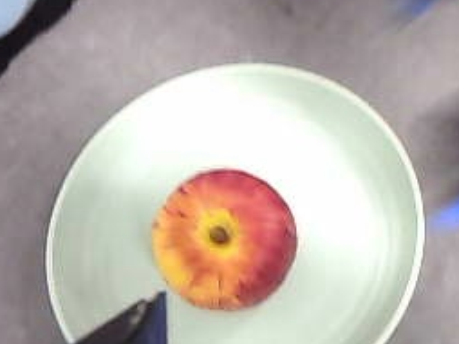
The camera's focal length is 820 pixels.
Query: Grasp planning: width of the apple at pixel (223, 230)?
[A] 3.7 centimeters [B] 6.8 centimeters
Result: [B]
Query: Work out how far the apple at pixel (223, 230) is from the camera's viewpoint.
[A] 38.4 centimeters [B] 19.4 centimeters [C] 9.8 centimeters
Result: [A]
